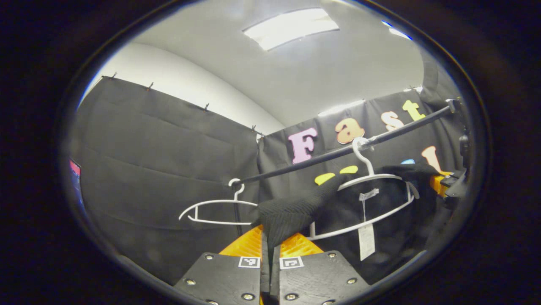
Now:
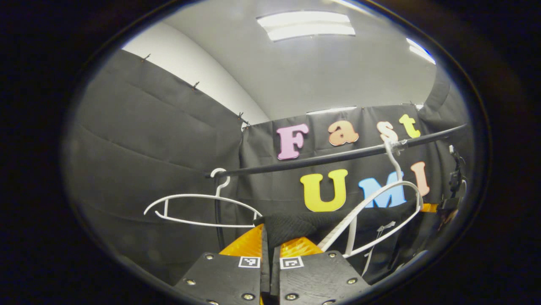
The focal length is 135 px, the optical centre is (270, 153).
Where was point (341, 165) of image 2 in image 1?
[350, 162]
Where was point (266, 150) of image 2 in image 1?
[281, 157]
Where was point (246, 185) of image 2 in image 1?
[266, 191]
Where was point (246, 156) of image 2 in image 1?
[264, 165]
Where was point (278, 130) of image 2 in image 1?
[289, 137]
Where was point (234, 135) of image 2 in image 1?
[250, 147]
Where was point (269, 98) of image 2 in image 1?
[279, 106]
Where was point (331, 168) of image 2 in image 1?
[342, 166]
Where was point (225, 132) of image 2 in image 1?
[242, 146]
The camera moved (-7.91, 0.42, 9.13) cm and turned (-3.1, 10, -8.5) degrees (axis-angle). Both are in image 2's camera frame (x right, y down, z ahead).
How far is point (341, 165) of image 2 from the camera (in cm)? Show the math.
Match in image 1: (350, 162)
Lens distortion: too large to triangulate
Depth ~ 82.8 cm
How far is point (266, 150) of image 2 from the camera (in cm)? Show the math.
Match in image 1: (281, 157)
Lens distortion: small
Corrected for the turn = (281, 157) rotated by (3.1, -10, 8.5) degrees = (257, 150)
Disparity in x = 257 - 266 = -9 px, too small to triangulate
Depth ~ 115.6 cm
